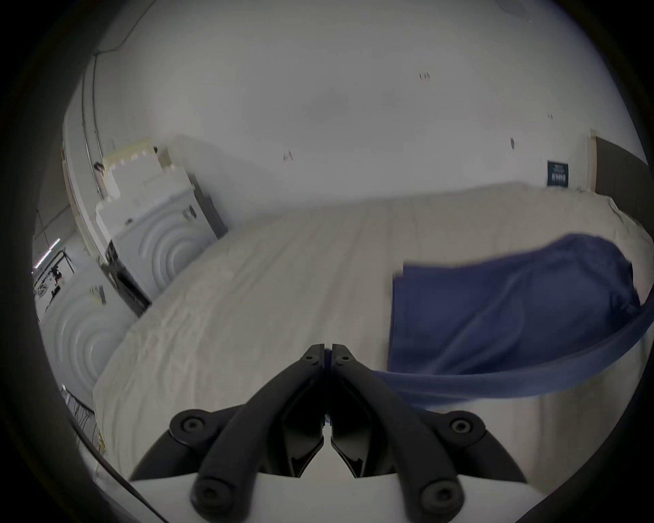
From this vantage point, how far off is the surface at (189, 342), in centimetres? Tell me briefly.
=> Looks like 32.8 cm.
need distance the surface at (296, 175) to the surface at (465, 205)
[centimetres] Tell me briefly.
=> Roughly 70.0 cm in a straight line.
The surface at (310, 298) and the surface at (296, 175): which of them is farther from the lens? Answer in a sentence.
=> I'd go with the surface at (296, 175).
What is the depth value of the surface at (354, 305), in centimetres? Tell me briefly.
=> 30.0 cm or so.
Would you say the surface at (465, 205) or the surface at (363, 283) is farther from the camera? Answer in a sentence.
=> The farther one is the surface at (465, 205).
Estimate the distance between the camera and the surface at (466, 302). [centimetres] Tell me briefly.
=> Estimated at 21.8 cm.
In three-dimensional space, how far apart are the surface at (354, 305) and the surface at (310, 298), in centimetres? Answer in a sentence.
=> I'd say 8.6 cm.
